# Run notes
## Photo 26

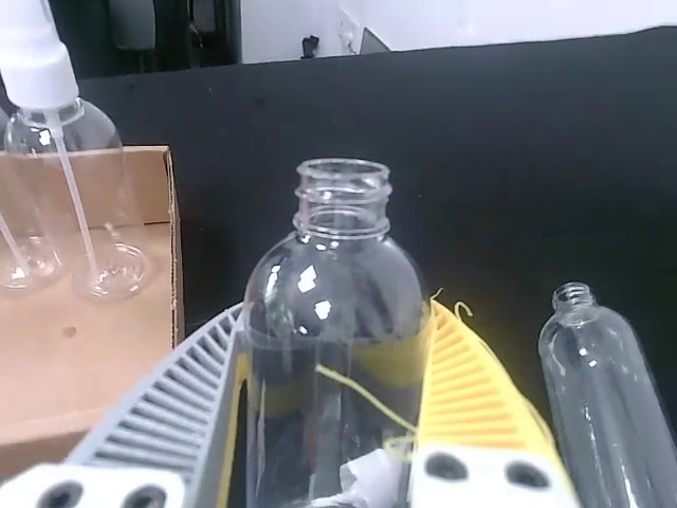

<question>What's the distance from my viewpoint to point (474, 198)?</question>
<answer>0.358 meters</answer>
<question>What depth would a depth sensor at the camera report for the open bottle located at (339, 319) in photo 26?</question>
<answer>0.096 meters</answer>
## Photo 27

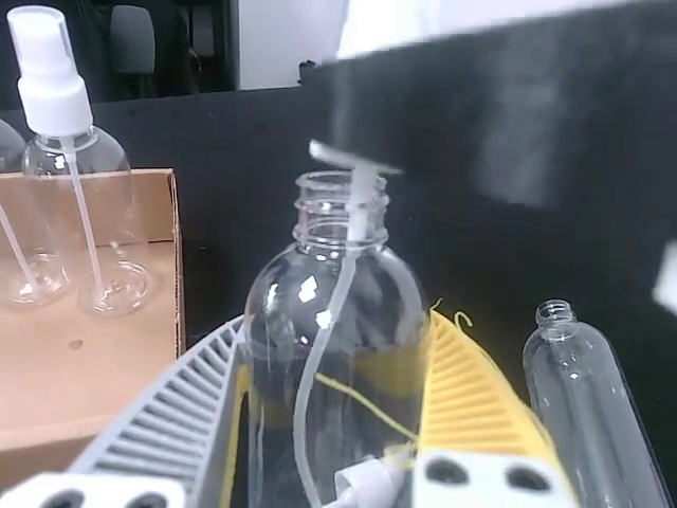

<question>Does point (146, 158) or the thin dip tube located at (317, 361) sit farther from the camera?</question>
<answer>point (146, 158)</answer>
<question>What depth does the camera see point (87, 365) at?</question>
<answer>0.242 meters</answer>
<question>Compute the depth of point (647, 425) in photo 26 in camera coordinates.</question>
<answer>0.211 meters</answer>
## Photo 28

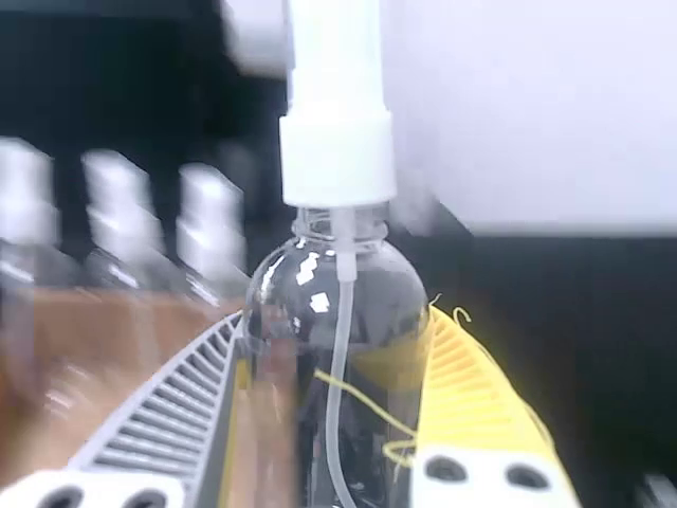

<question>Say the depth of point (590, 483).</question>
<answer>0.292 meters</answer>
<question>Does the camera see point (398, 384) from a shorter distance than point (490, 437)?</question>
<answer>no</answer>
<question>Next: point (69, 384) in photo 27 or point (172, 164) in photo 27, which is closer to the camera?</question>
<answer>point (69, 384) in photo 27</answer>
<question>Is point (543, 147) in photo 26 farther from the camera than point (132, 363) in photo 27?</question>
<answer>yes</answer>
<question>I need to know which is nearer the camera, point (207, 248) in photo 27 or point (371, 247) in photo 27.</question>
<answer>point (371, 247) in photo 27</answer>
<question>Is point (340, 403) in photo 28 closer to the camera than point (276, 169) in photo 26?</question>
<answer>yes</answer>
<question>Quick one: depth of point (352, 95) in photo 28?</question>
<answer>0.096 meters</answer>
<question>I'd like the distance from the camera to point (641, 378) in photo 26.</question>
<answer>0.222 meters</answer>
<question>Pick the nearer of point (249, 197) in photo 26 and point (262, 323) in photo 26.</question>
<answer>point (262, 323) in photo 26</answer>
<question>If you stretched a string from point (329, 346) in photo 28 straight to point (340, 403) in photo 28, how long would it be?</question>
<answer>0.013 meters</answer>
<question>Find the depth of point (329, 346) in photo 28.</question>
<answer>0.103 meters</answer>
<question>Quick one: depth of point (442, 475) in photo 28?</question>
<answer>0.077 meters</answer>
